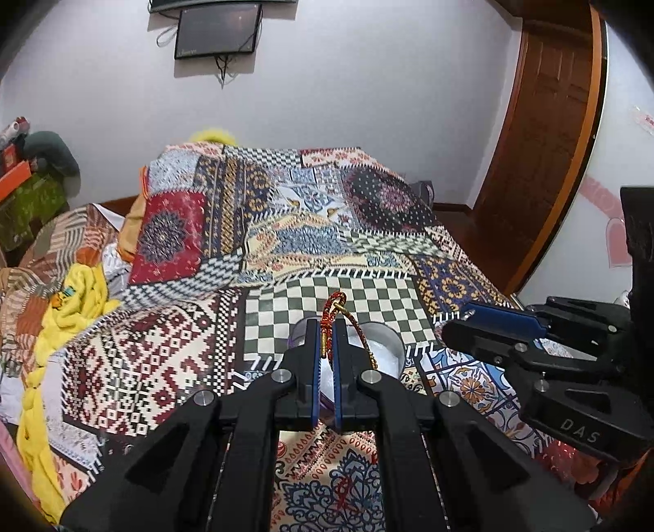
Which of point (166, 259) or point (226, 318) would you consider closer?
point (226, 318)

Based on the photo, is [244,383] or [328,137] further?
[328,137]

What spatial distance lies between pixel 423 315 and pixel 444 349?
0.049m

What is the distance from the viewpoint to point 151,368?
6.75 inches

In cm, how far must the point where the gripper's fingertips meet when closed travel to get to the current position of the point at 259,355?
10.6

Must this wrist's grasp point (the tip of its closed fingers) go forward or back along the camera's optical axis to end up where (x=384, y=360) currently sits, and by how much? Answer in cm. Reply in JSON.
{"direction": "forward", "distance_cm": 6.5}

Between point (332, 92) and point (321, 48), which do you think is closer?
point (321, 48)

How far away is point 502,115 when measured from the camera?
138.0cm

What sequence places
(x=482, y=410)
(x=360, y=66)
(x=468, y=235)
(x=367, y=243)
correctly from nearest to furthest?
(x=482, y=410), (x=367, y=243), (x=360, y=66), (x=468, y=235)

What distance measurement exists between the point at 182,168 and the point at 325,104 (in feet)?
3.318

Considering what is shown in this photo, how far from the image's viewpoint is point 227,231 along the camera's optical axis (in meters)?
0.467

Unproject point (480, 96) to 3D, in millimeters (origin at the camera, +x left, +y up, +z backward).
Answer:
(-1129, 1237, -1295)

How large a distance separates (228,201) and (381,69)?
123.8cm

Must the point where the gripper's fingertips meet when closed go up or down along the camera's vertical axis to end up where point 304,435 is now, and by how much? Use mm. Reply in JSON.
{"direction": "down", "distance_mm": 94}

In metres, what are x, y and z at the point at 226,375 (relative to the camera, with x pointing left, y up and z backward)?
(0.087, -0.096, -0.189)

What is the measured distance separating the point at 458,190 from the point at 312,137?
4.404 feet

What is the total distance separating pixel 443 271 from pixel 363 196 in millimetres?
356

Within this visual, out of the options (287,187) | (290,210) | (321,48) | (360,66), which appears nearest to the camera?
(290,210)

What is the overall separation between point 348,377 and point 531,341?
9.4 centimetres

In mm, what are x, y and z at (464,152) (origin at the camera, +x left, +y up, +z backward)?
(-1074, 874, -1615)

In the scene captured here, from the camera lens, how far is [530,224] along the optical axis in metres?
1.352

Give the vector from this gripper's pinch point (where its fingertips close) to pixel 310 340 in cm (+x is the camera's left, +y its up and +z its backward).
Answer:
(0.7, 0.3, 3.1)

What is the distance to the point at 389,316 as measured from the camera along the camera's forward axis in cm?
26.7

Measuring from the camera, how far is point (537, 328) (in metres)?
0.102

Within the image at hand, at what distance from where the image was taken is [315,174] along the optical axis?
0.679 meters

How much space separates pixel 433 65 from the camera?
1097 mm

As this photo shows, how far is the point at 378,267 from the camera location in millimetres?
314
